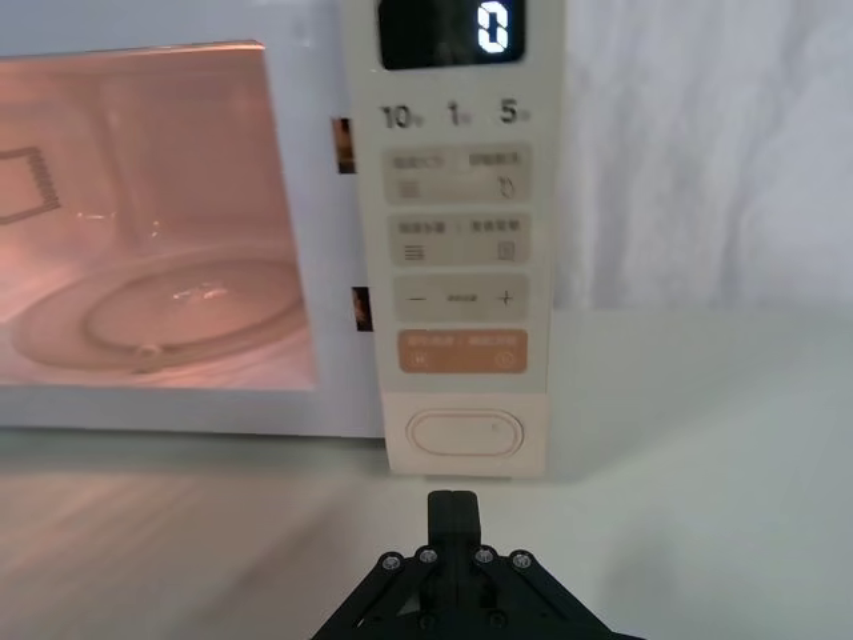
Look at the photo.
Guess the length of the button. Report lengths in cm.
6 cm.

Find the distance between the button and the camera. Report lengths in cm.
27 cm.

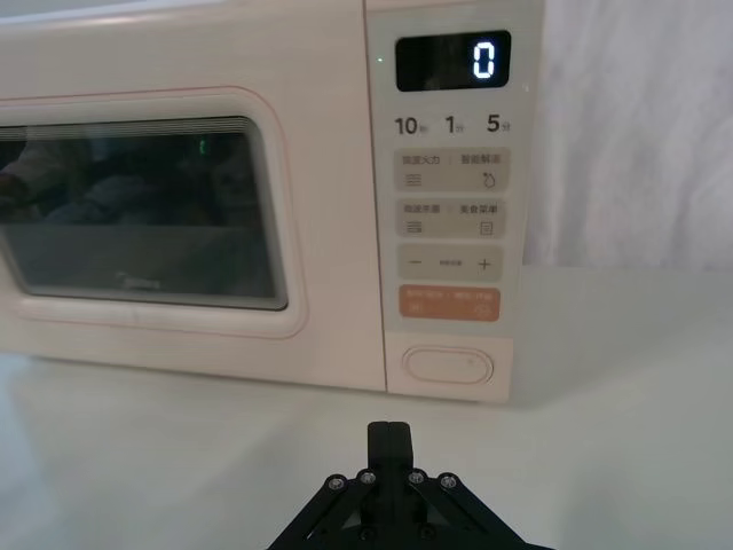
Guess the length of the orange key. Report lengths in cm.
6 cm.

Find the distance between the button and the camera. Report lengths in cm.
29 cm.

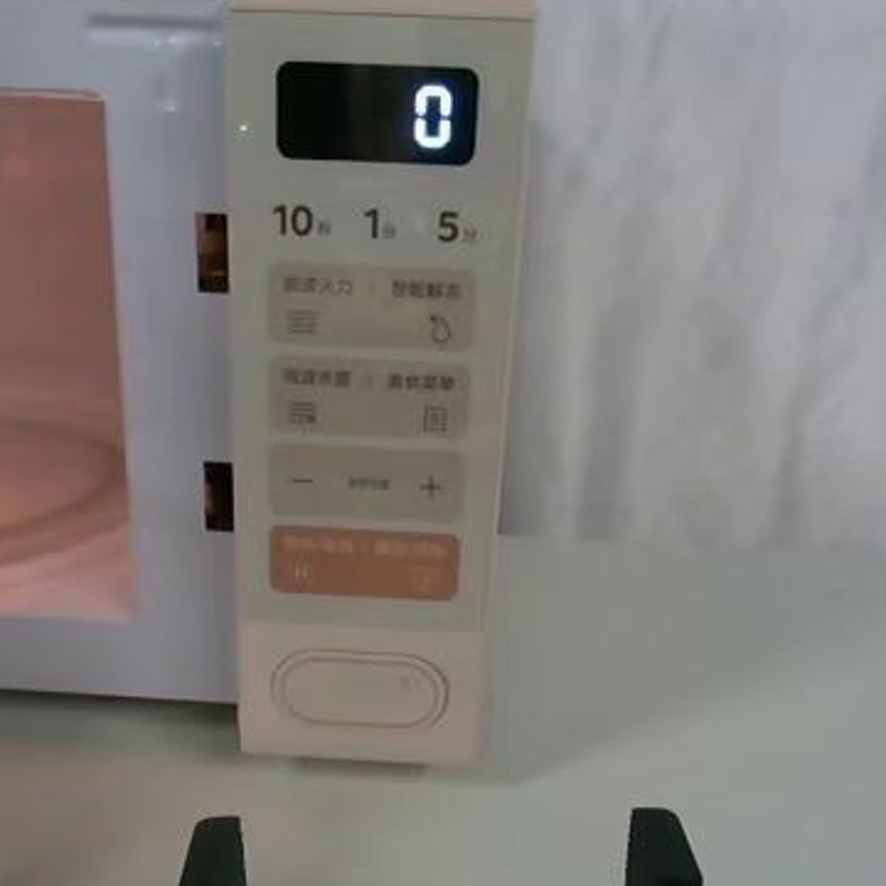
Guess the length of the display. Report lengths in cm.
5 cm.

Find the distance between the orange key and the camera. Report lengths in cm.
30 cm.

